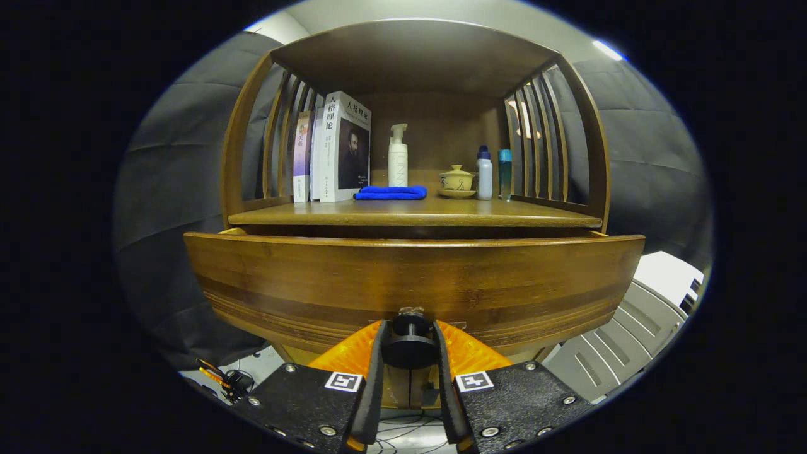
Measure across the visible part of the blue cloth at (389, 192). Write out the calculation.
Physical size ≈ 14.0 cm
Edge pixels: (357, 192), (426, 192)
Size in the image = 426 - 357 = 69 px
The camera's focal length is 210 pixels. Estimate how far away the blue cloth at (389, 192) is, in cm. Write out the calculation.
Depth = focal length · physical size / size in the image = 210 · 14.0 / 69 = 42.6 cm
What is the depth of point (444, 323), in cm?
12.9
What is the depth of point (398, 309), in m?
0.141
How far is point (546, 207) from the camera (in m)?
0.330
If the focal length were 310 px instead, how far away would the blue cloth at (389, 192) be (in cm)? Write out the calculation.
Depth = focal length · physical size / size in the image = 310 · 14.0 / 69 = 62.9 cm
